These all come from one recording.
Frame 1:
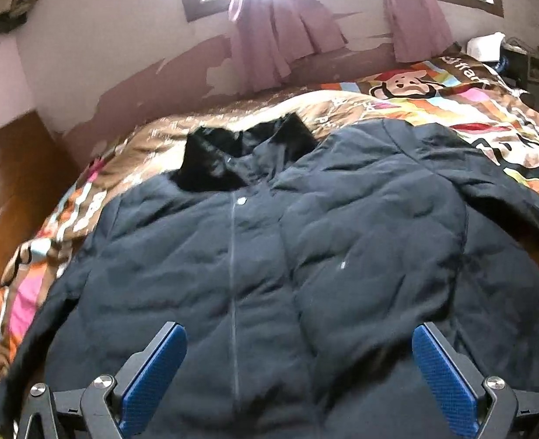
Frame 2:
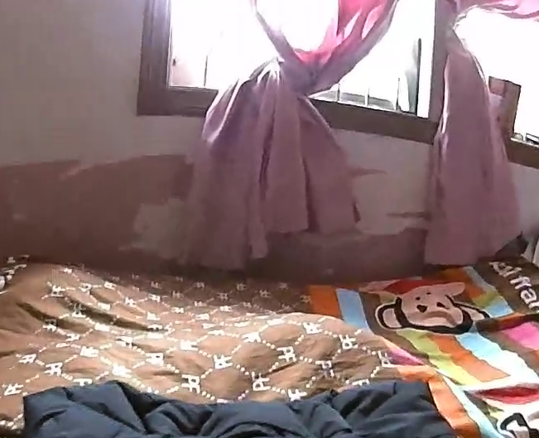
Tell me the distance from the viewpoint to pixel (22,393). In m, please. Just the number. 0.592
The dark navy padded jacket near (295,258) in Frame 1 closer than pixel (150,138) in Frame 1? yep
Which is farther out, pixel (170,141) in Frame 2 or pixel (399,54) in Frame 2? pixel (399,54) in Frame 2
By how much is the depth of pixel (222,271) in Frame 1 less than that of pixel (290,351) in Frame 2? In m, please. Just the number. 0.527
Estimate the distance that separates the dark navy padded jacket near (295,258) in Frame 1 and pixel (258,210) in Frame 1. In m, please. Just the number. 0.099
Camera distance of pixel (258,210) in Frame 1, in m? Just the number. 0.312
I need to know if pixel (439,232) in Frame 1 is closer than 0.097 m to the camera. nope
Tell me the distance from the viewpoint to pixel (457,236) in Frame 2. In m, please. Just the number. 1.481
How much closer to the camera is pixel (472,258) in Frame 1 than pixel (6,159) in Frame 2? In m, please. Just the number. 1.047
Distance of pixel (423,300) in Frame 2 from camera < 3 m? yep
